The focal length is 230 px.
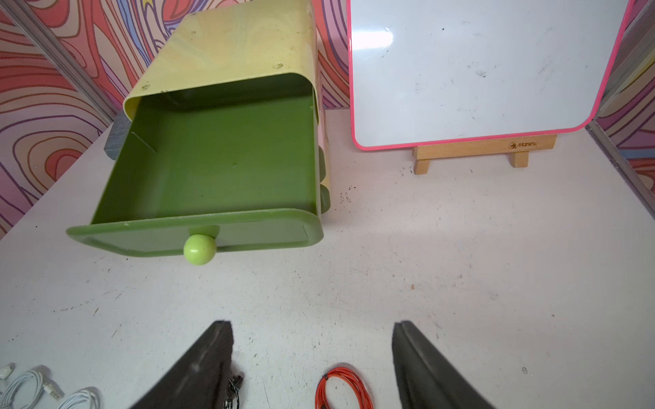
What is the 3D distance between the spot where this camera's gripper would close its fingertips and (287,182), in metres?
0.162

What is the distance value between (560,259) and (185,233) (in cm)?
44.2

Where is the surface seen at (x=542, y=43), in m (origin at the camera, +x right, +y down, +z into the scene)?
(0.306, -0.203, 0.309)

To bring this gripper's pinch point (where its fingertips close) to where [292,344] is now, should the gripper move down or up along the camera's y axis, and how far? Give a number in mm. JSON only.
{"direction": "down", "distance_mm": 116}

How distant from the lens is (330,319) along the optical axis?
30.0cm

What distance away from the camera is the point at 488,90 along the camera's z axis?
0.337 metres

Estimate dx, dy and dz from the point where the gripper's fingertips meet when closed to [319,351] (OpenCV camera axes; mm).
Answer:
(4, 119, 187)

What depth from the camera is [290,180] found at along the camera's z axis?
237 millimetres

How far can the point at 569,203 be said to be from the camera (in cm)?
33.8

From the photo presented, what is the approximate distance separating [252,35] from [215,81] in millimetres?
86

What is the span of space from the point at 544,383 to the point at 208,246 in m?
0.357

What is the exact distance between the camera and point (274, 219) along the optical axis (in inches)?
6.49

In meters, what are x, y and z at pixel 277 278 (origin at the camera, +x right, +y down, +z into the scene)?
(-0.058, 0.103, 0.341)

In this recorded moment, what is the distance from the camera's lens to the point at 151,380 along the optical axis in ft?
0.954

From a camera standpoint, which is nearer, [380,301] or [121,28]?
[380,301]

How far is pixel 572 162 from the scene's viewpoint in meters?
0.375

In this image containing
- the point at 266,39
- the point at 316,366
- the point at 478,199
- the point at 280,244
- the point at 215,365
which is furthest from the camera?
the point at 478,199

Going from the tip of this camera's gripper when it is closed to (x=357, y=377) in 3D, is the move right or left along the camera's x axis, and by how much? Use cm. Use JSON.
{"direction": "right", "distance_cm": 4.6}

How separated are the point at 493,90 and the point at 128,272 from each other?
0.634 meters

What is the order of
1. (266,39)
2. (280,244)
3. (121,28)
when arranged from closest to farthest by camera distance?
(280,244) < (266,39) < (121,28)

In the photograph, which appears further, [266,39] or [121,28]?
[121,28]

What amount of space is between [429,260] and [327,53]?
43.4cm

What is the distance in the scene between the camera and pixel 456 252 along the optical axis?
324 mm

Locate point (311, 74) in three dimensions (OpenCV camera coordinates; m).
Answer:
(-0.004, -0.118, 0.223)

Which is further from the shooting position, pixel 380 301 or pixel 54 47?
pixel 54 47

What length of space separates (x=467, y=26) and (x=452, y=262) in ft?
0.989

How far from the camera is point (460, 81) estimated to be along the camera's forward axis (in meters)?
0.335
